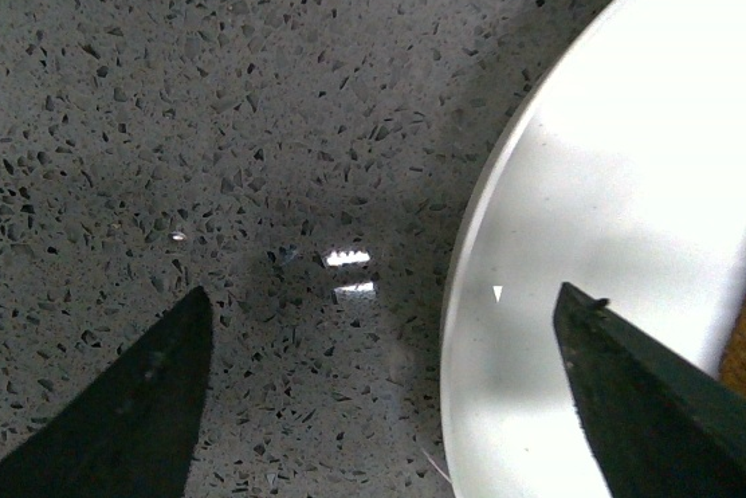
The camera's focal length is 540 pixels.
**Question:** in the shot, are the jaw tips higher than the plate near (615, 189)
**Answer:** No.

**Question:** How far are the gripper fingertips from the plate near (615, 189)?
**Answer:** 2.4 inches, roughly.

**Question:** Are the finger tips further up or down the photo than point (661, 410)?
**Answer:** In the photo, the finger tips appear further up.

